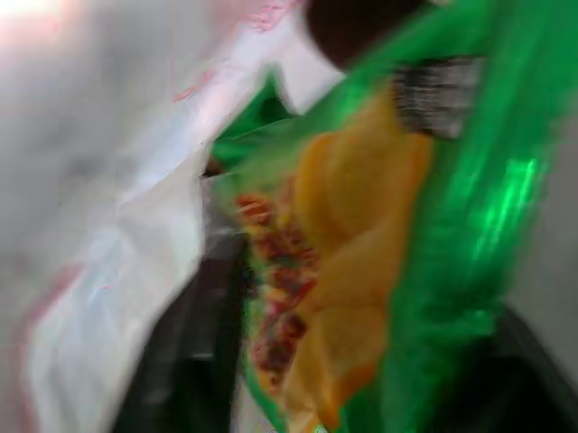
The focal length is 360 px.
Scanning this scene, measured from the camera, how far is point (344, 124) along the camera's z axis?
0.245ft

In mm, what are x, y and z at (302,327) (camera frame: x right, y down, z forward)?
(5, 29, 93)

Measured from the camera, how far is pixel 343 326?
79 mm

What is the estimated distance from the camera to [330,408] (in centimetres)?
8.4

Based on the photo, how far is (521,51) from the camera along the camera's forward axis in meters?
0.065

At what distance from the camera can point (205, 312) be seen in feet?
0.237

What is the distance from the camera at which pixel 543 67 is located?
64 mm

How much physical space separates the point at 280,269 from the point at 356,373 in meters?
0.033

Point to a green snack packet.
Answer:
(380, 243)

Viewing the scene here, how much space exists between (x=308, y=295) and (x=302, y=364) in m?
0.018

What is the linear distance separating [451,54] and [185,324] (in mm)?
71

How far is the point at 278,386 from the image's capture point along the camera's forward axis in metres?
0.102

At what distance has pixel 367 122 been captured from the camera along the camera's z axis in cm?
7.0

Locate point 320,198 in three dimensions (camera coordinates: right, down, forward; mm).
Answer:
(8, -4, 80)
